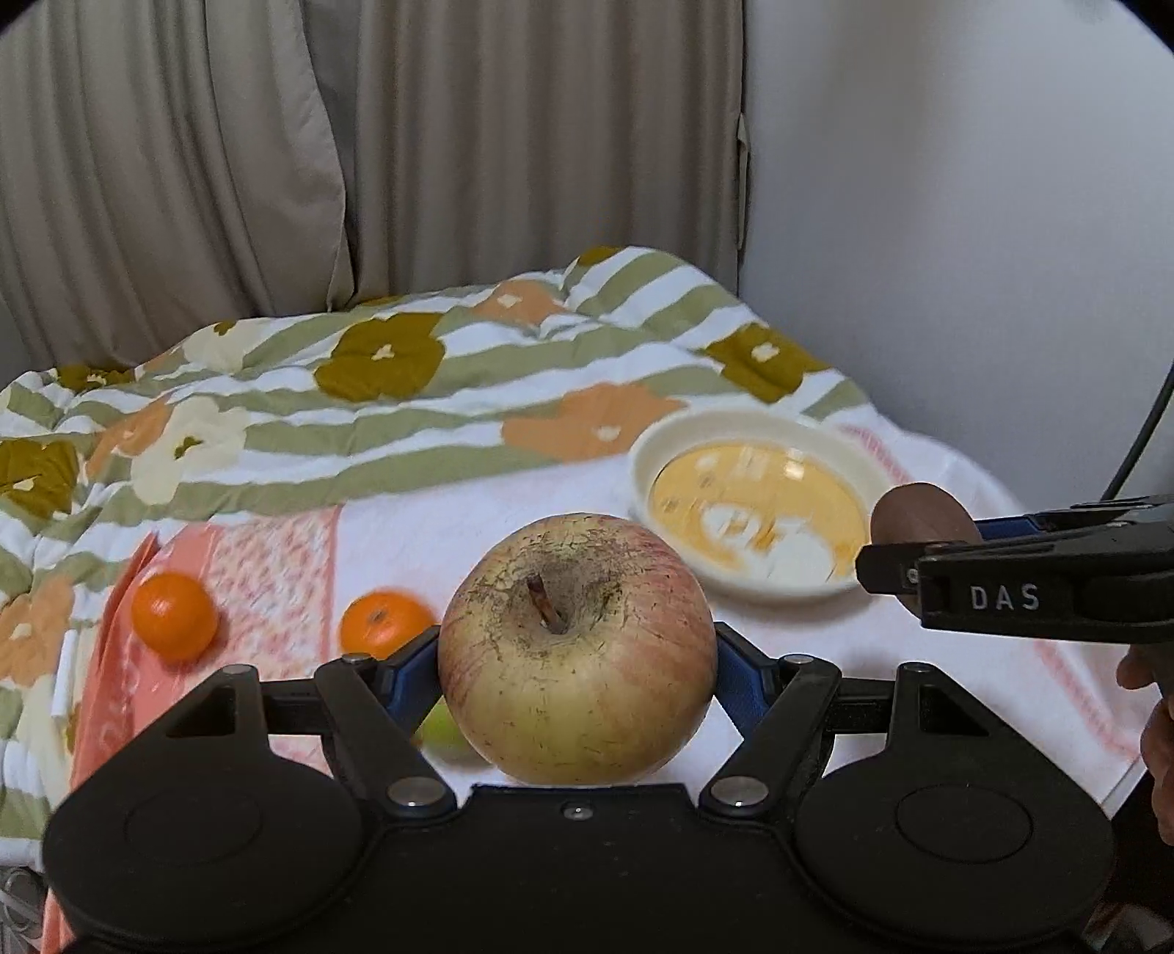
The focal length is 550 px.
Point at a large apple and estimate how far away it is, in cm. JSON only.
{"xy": [577, 647], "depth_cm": 11.0}
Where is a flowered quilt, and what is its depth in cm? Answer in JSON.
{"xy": [540, 369], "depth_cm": 87.8}
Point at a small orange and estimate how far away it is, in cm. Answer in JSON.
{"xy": [173, 610], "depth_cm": 26.8}
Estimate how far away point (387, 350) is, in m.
0.950
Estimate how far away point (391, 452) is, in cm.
75.4
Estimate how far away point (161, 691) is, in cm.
26.4
